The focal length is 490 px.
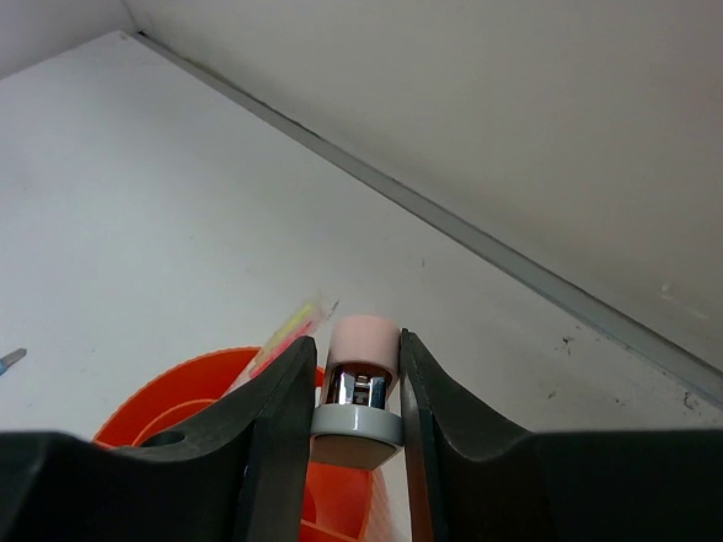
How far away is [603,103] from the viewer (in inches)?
10.72

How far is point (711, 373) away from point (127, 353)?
43.7 centimetres

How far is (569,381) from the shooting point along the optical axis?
321 millimetres

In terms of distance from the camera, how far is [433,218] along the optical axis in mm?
457

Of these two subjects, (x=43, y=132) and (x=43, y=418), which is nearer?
(x=43, y=418)

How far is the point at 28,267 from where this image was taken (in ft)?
1.64

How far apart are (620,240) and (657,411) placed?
0.11 meters

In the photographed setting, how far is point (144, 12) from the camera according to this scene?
2.825ft

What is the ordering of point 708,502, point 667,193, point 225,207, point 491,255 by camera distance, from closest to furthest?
1. point 708,502
2. point 667,193
3. point 491,255
4. point 225,207

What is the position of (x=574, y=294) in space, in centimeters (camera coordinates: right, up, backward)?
(16.7, -1.8, -37.4)

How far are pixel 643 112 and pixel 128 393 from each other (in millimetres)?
395

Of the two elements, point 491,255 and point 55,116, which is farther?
point 55,116

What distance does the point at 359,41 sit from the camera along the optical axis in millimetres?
418

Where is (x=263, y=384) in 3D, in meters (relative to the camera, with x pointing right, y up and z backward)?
(-0.020, -0.024, -0.102)

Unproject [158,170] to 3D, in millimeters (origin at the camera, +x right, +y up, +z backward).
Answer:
(-240, 119, -581)

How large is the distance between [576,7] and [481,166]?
0.489 ft

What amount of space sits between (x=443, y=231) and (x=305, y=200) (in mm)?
146

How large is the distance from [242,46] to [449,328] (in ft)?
1.52

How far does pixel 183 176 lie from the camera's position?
56.3 cm

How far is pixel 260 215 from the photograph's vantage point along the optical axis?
492 mm

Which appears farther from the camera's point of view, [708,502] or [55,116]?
[55,116]

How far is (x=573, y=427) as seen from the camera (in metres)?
0.30

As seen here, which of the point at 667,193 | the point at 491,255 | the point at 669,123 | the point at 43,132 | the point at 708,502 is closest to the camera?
the point at 708,502
